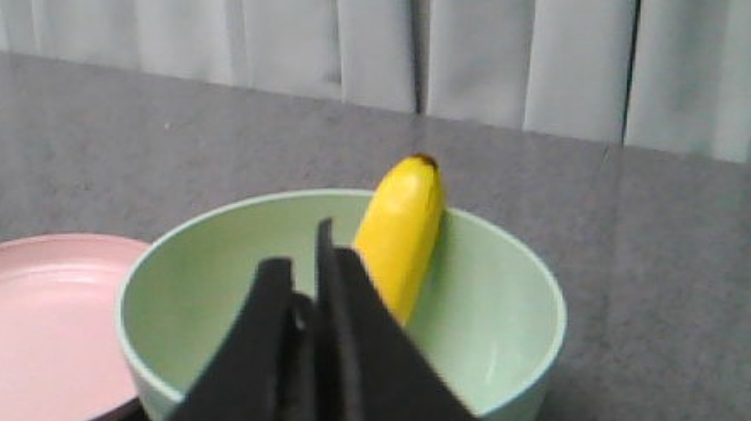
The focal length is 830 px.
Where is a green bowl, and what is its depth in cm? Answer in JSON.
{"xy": [488, 325], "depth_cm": 42.8}
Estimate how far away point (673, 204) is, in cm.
66.4
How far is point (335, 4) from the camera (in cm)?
87.1
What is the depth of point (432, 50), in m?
0.835
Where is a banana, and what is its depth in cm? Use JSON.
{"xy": [400, 226], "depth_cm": 42.4}
